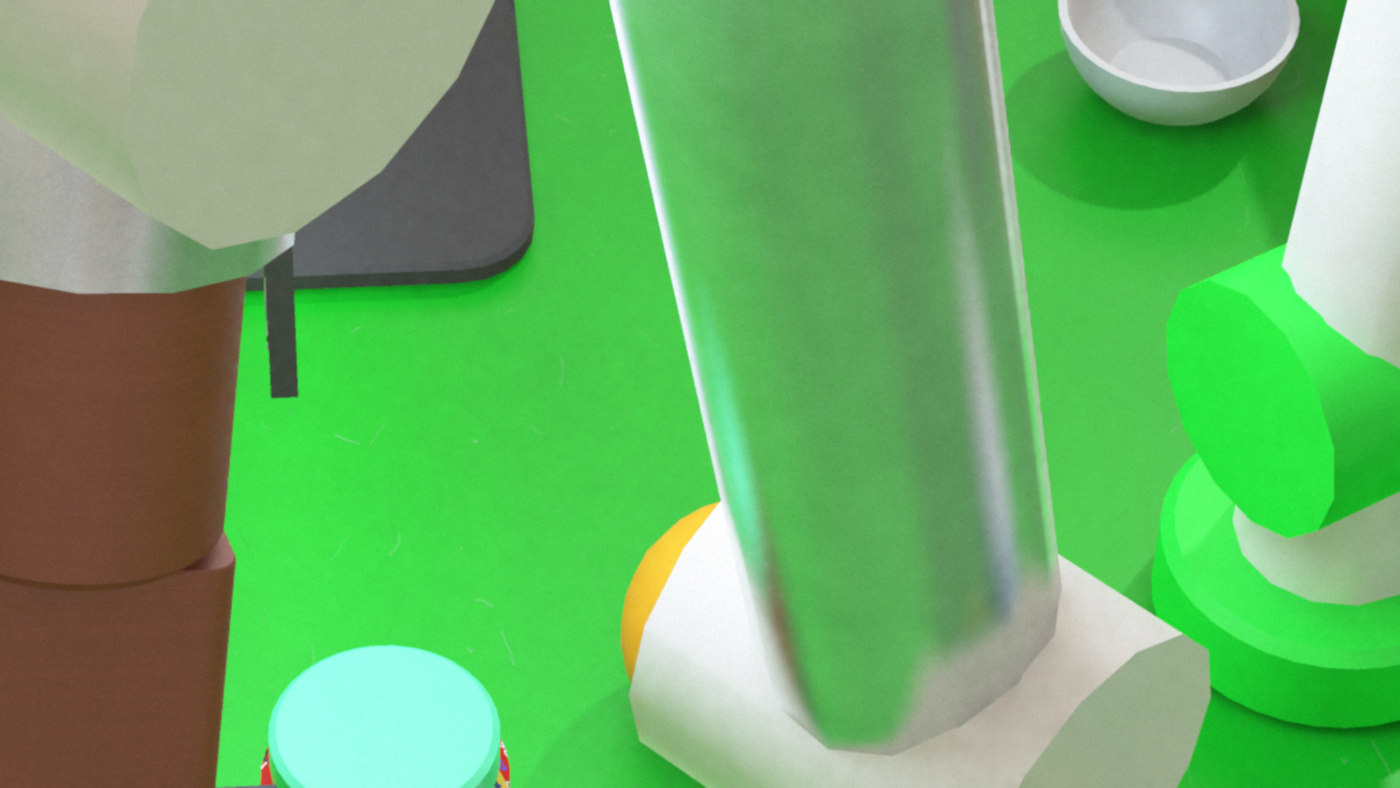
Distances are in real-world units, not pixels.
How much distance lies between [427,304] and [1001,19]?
0.246 m

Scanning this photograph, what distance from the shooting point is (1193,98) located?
1.614m

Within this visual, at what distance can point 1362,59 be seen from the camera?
51.26 inches

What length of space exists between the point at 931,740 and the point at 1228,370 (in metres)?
0.250

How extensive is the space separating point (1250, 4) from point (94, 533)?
0.837 meters

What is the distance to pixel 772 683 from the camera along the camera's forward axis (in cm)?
120.2

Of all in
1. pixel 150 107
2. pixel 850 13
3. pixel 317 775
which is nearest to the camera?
pixel 150 107

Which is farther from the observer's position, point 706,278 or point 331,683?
point 331,683

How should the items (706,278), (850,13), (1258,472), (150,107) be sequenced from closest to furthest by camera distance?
(150,107) < (850,13) < (706,278) < (1258,472)

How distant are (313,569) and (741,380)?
443mm

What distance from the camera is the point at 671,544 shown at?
141.4 centimetres

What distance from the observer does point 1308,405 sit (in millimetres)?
1369

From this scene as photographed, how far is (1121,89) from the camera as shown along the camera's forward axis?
5.313ft

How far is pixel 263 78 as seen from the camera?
33.44 inches

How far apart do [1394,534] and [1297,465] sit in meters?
0.059

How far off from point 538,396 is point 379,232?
85mm

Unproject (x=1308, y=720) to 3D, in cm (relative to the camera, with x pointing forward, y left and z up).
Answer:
(145.4, -18.5, -9.9)

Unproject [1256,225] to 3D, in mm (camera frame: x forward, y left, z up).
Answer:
(1616, -188, 57)

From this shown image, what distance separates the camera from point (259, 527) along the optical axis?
1505 millimetres

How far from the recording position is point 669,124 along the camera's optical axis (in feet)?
3.292

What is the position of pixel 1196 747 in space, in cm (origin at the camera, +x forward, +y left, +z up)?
(145.3, -15.1, -10.7)

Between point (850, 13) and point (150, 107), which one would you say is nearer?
point (150, 107)

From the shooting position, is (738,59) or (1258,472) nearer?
(738,59)
